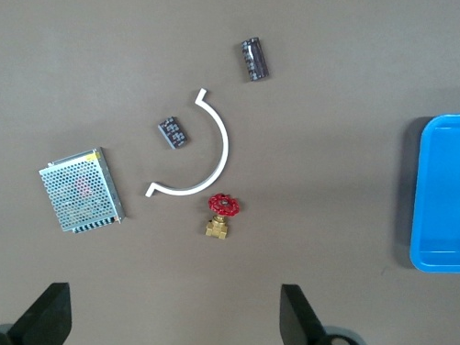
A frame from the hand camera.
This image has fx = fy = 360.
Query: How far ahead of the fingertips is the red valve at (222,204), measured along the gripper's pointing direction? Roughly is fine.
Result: 0.41 meters
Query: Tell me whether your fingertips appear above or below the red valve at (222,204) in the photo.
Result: Below
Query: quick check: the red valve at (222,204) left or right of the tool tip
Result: Right
